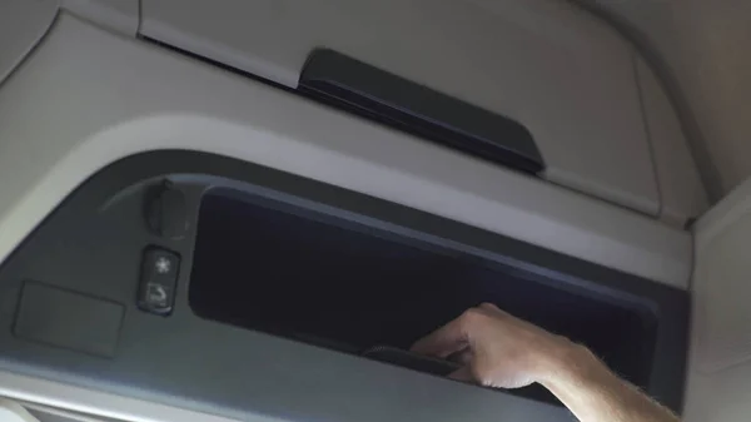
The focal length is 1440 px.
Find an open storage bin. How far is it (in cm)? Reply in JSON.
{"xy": [384, 286], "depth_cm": 153.4}
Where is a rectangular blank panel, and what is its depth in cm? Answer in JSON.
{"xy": [68, 319], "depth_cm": 122.3}
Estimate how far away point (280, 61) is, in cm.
137.3
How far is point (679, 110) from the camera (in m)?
1.703
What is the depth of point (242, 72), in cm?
136.1
